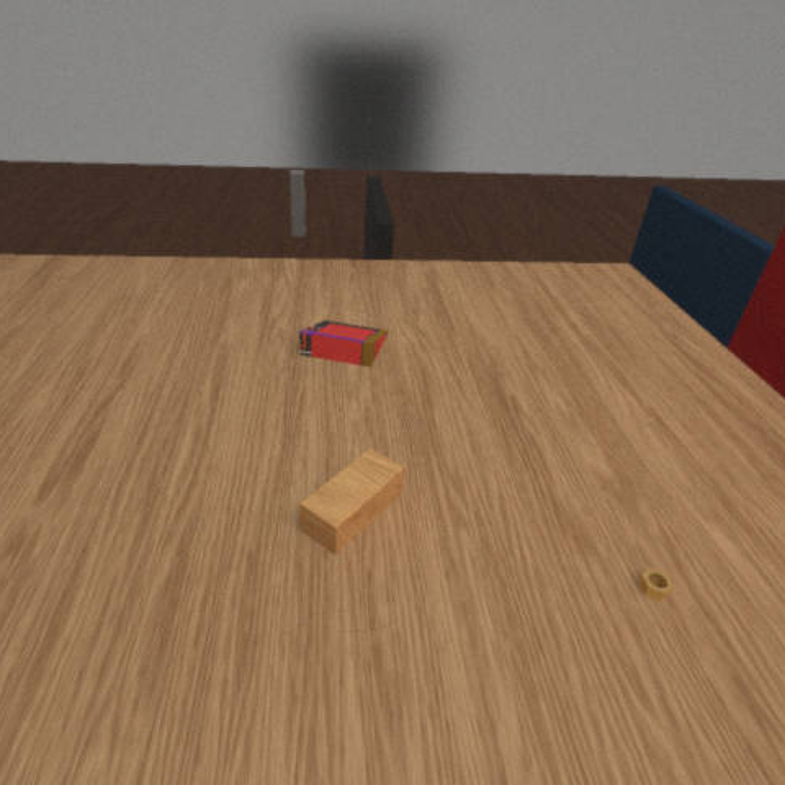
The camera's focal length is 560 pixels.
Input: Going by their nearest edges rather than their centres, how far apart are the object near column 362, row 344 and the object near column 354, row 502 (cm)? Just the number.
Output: 12.2
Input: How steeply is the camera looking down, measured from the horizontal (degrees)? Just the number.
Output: 35
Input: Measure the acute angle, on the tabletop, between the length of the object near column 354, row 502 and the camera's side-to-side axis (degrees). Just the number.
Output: 54
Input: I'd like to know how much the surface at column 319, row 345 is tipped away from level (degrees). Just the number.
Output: 90
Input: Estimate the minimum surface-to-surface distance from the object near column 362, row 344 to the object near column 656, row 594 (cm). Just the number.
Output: 23.7
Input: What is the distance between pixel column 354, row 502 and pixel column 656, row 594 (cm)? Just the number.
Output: 15.5
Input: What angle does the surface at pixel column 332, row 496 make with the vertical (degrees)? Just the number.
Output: 90
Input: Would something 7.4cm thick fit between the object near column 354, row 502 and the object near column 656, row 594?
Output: yes
